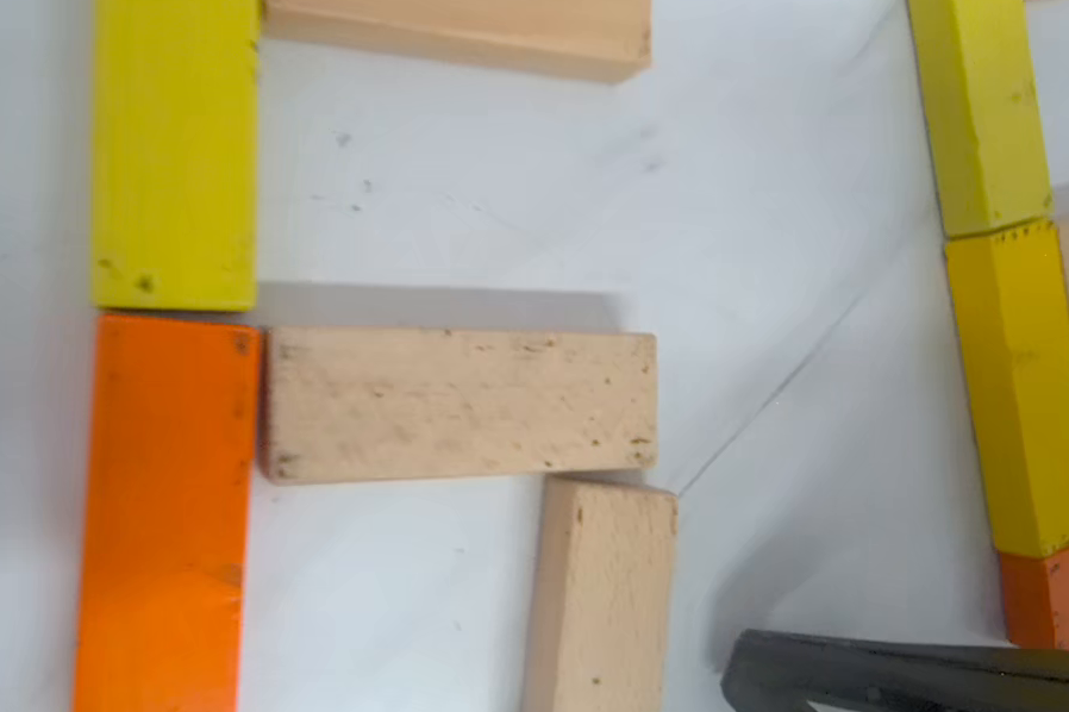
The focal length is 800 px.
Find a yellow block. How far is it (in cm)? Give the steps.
Position in the image: (174, 41)
Edge pixels: (93, 42), (257, 44)
Apparent size = √((257 − 93)² + (44 − 42)²) = 164 px
Actual size ≈ 2.8 cm
Distance from the camera = focal length × actual size / apparent size = 800 × 2.8 / 164 = 13.7 cm
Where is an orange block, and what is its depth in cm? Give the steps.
Position in the image: (162, 580)
Edge pixels: (80, 581), (244, 592)
Apparent size = √((244 − 80)² + (592 − 581)²) = 164 px
Actual size ≈ 2.8 cm
Distance from the camera = focal length × actual size / apparent size = 800 × 2.8 / 164 = 13.7 cm
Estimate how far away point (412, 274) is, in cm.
17.8
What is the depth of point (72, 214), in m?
0.153
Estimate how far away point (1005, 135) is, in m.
0.226
